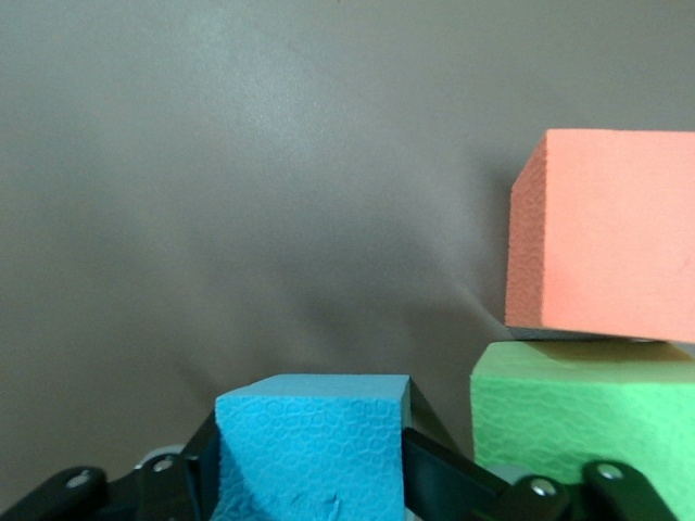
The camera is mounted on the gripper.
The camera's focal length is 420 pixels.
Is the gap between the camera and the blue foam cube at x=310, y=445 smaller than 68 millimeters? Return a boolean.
false
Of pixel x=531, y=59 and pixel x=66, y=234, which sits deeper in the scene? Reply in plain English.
Pixel x=66, y=234 is deeper.
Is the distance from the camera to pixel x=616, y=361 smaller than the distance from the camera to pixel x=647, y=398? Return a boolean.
false
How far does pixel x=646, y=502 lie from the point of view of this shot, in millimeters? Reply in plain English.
The depth is 92 millimeters.
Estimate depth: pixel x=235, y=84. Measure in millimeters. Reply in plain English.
216 millimeters or so.
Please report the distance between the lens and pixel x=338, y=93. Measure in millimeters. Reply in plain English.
About 204 millimeters from the camera.
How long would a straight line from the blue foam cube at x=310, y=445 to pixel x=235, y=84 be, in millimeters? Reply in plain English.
Around 180 millimeters.
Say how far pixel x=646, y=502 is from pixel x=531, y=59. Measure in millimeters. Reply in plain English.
About 174 millimeters, straight-line.
